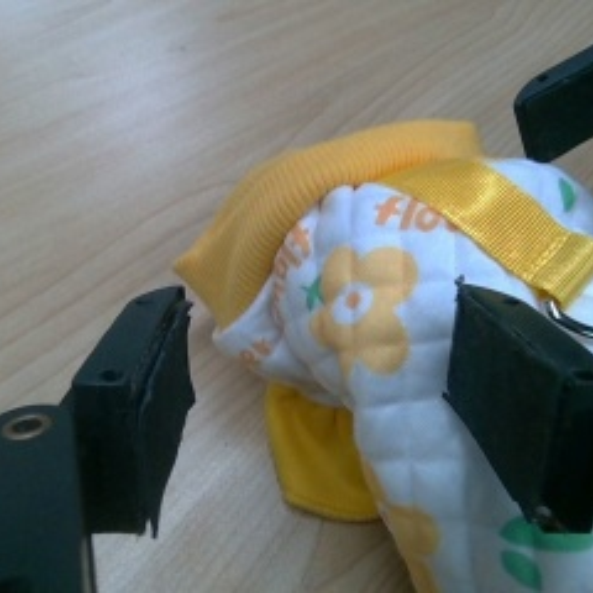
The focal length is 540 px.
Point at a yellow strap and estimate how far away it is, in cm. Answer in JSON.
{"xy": [554, 258], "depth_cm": 11.1}
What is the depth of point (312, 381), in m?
0.147
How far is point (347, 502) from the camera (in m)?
0.158
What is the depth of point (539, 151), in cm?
15.9
